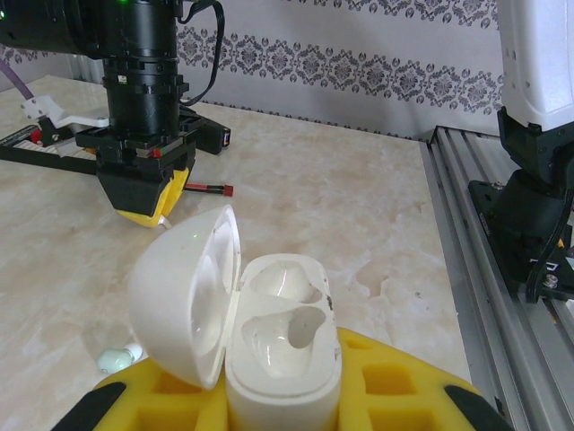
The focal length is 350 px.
1. what is distance of the open white clamshell charging case @ (282, 332) to the camera
(Unit: cm) A rough figure will do.
7 centimeters
2. what is distance of the spot at (287, 221) to the camera
(Unit: cm) A rough figure will do.
38 centimeters
3. what is distance of the spot at (355, 188) to the camera
(Unit: cm) A rough figure will do.
45 centimeters
4. what is distance of the spot at (530, 273) to the camera
(Unit: cm) A rough figure will do.
33 centimeters
5. what is distance of the spot at (281, 151) to the camera
(Unit: cm) A rough figure will do.
51 centimeters
6. what is distance of the spot at (480, 108) to the camera
(Unit: cm) A rough figure will do.
62 centimeters
7. Checking: how far is the spot at (499, 232) from my camera right now? (Unit: cm) A rough figure will do.
39 centimeters
8. Distance from the spot at (499, 232) to the open white clamshell charging case @ (282, 332)? (Unit: cm) A rough figure will do.
40 centimeters
